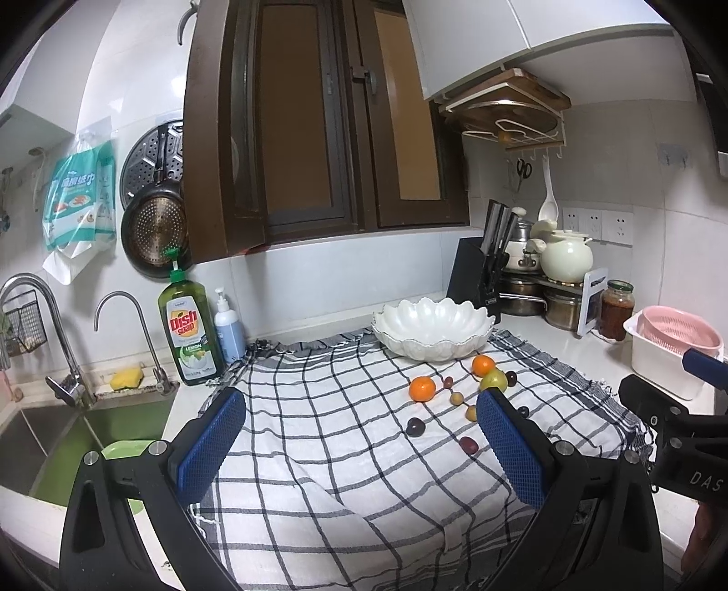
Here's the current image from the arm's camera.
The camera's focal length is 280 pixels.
Pixel (497,373) or the dish soap bottle @ (190,330), farther from camera?
Answer: the dish soap bottle @ (190,330)
Pixel (267,224) or pixel (499,385), farther from camera?
Answer: pixel (267,224)
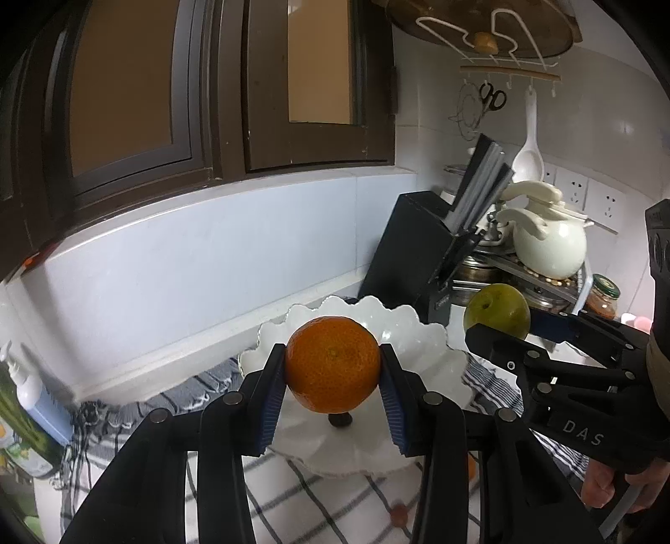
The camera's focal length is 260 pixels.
The green fruit @ (496,311) or the white scalloped plate @ (423,335), farther from camera?
Answer: the white scalloped plate
Pixel (299,127) or the orange tangerine @ (333,363), farther from camera?
Answer: pixel (299,127)
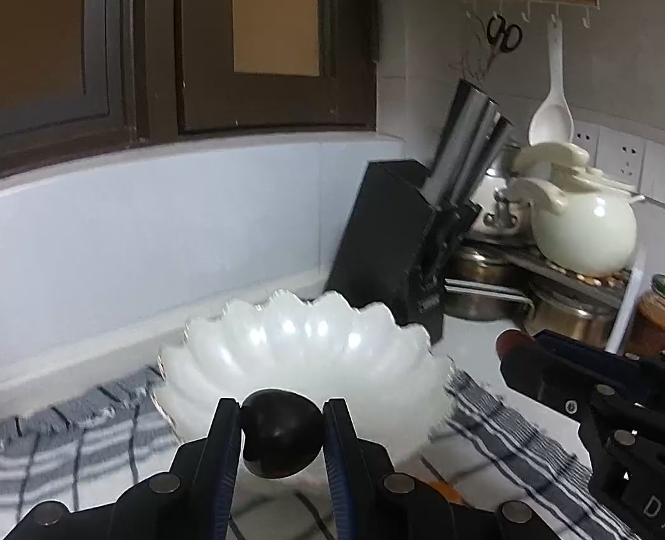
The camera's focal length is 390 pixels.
The dark plum @ (281,443) or pixel (210,45), farther from camera?
Answer: pixel (210,45)
Pixel (285,47) or pixel (490,379), farther from camera?
Answer: pixel (285,47)
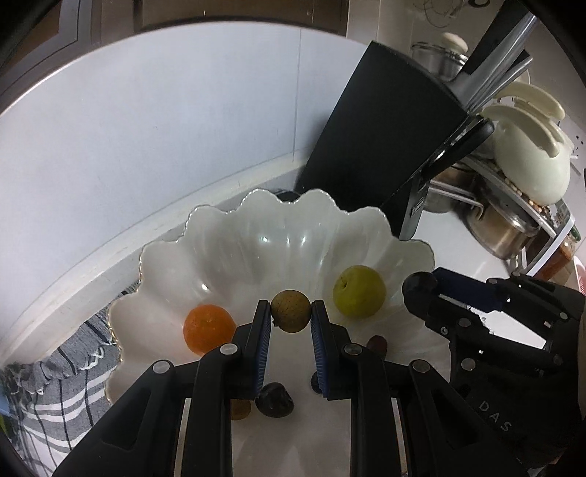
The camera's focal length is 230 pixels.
The black knife block @ (370,139) or the orange fruit @ (209,328), farther from camera?
Answer: the black knife block
The yellow-green fruit @ (359,296) or the white scalloped bowl @ (256,235), farther from camera?
Answer: the white scalloped bowl
